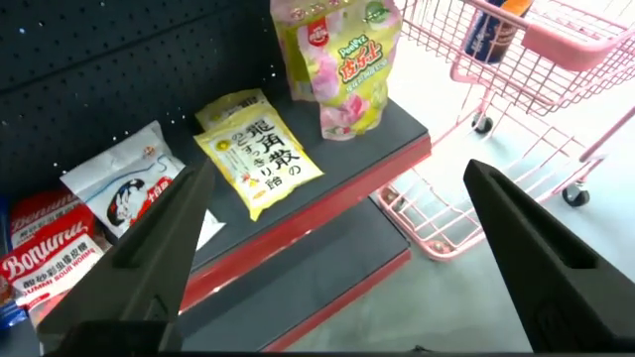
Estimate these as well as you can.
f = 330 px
I'd like the distance from the camera to the snack bags @ column 260, row 148. Use mm. Format: JSON Answer: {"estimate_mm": 533}
What is the distance between the camera and the spot at pixel column 502, row 138 (mm)? Format: JSON Answer: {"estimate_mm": 1175}
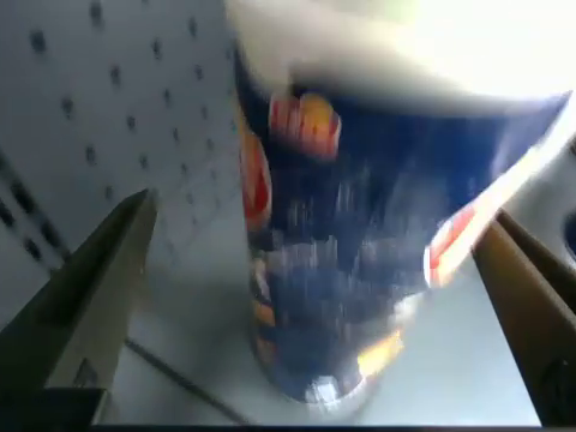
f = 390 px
I'd like the distance from the camera to the blue can @ column 365, row 276. Use mm. Format: JSON Answer: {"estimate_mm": 101}
What is the distance between the camera and the spot at pixel column 31, row 163 (mm)? Format: JSON Answer: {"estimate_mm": 156}
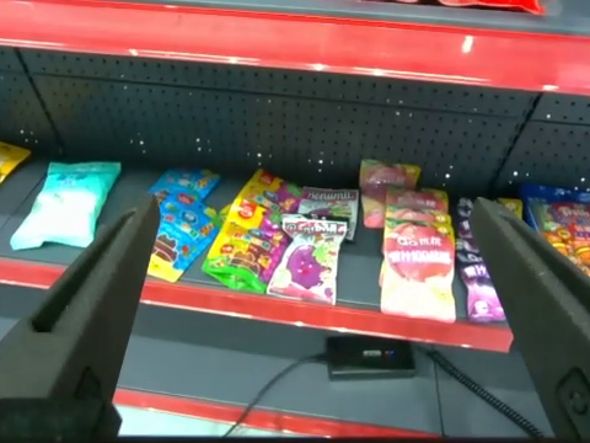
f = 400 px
I'd like the distance from the camera to the small black box @ column 368, row 356. Use mm. Format: JSON Answer: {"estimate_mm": 919}
What is the distance between the camera and the spot at pixel column 197, row 84 (mm)? Format: JSON Answer: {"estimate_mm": 697}
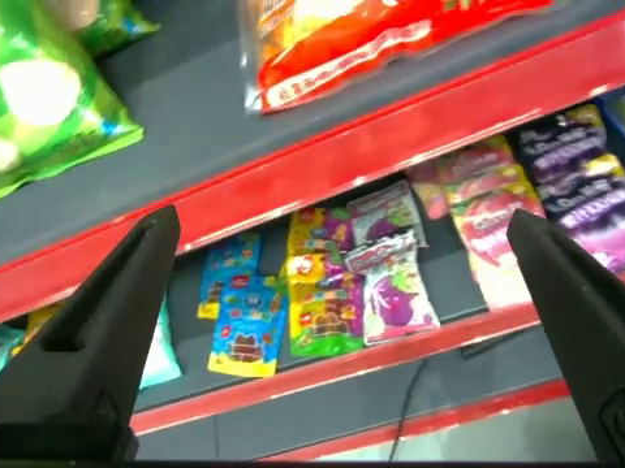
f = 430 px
I'd like the distance from the camera to the red price strip @ column 289, row 169. Use mm. Format: JSON Answer: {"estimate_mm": 264}
What is the distance between the camera and the spot at pixel column 235, row 325 (mm)? Format: JSON Answer: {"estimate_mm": 651}
